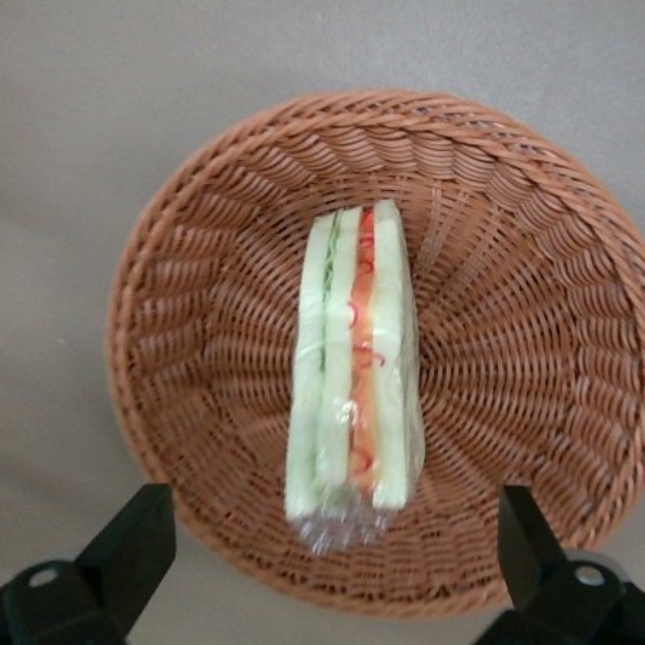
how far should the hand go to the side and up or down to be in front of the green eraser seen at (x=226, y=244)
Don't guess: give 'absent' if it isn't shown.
absent
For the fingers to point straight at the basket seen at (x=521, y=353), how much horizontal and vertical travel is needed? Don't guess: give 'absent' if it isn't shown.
Slide 91mm to the right and 6mm up.
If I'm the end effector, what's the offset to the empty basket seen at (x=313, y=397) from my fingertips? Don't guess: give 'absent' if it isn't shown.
absent
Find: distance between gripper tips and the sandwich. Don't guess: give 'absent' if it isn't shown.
Around 74mm to the sandwich.
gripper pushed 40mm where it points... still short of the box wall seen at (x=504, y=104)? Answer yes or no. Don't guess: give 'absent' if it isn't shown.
absent
